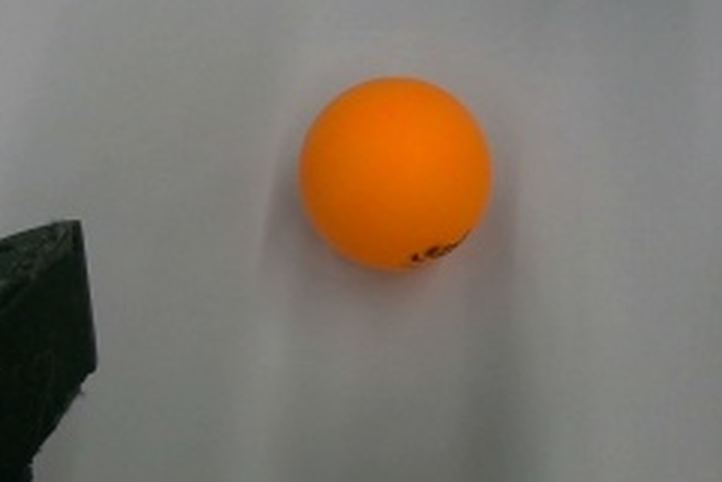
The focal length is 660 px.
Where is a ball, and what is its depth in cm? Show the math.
Position in the image: (398, 176)
Edges: (302, 203), (484, 142)
Span in pixels = √((484 − 302)² + (203 − 142)²) = 192 px
Actual span ≈ 3.9 cm
Distance = focal length × actual span / span in pixels = 660 × 3.9 / 192 = 13.4 cm
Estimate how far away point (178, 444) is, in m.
0.15
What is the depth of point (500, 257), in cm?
15.7
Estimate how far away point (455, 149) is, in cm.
12.7
